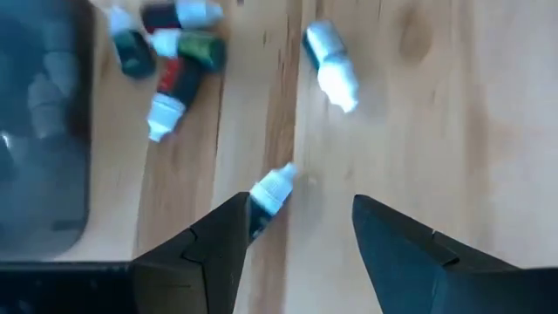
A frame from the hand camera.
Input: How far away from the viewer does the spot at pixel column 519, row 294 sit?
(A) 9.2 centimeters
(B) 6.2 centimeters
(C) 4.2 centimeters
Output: C
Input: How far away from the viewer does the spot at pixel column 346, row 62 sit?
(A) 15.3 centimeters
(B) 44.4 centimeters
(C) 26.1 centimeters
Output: A
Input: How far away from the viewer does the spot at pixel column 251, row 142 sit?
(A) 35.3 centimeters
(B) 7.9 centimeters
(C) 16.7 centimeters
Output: C
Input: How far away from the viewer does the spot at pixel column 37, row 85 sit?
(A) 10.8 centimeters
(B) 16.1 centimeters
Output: B
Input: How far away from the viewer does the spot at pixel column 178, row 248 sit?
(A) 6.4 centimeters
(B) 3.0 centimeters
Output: A
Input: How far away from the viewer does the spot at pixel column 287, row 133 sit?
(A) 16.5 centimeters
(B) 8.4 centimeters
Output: A
